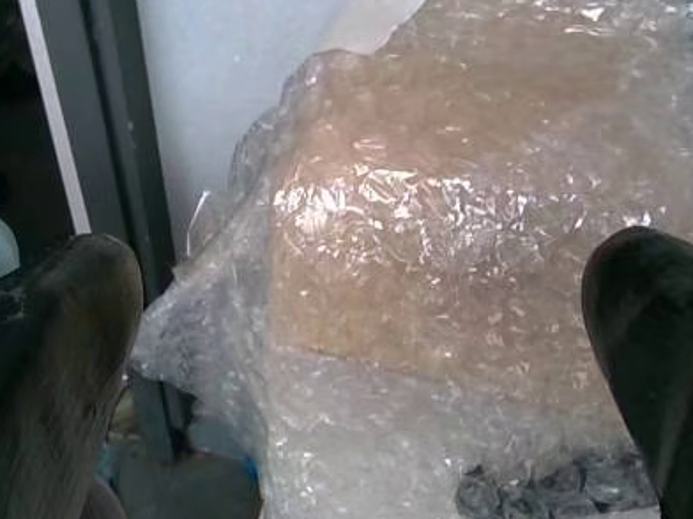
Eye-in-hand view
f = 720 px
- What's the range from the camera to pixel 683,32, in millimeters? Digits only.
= 153
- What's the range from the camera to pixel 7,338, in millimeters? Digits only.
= 67
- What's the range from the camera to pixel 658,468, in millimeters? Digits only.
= 86
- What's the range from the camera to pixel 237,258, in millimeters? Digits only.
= 191
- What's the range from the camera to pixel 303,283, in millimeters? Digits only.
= 178
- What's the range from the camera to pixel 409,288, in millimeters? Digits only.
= 165
